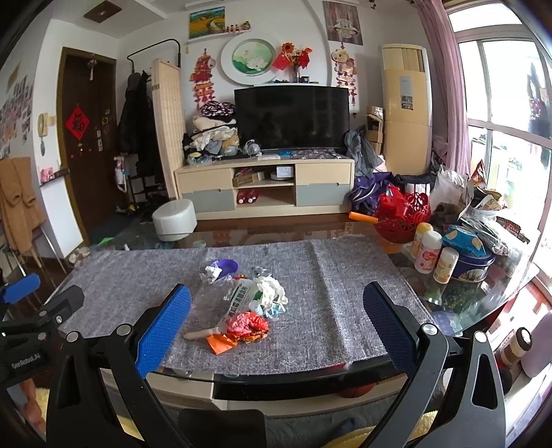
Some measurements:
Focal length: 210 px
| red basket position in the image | 403,214 |
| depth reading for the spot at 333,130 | 1.84 m. |
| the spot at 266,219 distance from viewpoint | 1.76 m. |
